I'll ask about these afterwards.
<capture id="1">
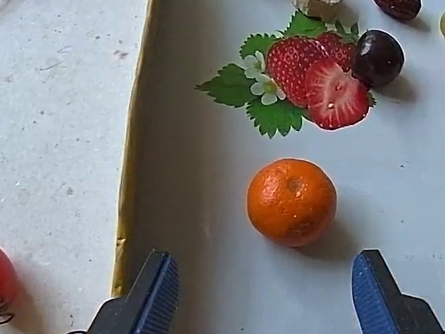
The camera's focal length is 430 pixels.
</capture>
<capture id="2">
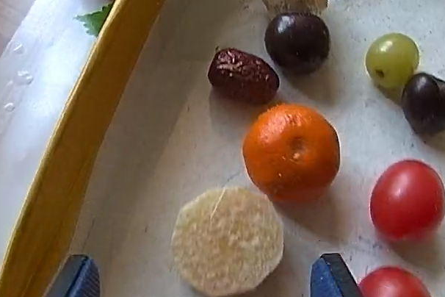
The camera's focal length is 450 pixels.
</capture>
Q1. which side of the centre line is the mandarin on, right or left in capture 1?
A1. Right.

